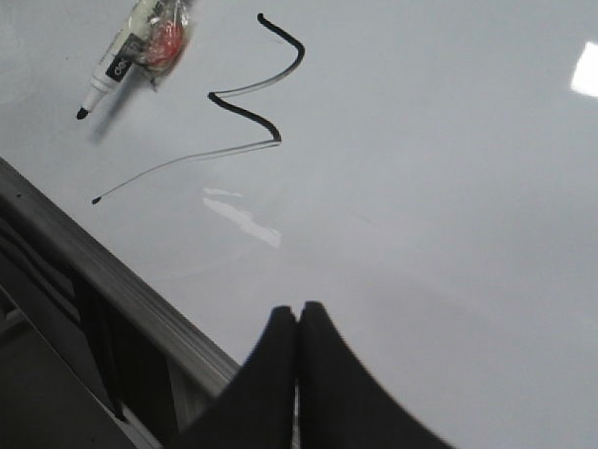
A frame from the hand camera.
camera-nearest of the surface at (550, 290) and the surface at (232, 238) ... the surface at (550, 290)
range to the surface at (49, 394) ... 1.158 m
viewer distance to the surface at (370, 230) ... 0.227 m
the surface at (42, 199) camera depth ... 0.323 m
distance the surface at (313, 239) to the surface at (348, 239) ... 0.019 m
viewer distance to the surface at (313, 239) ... 0.239 m
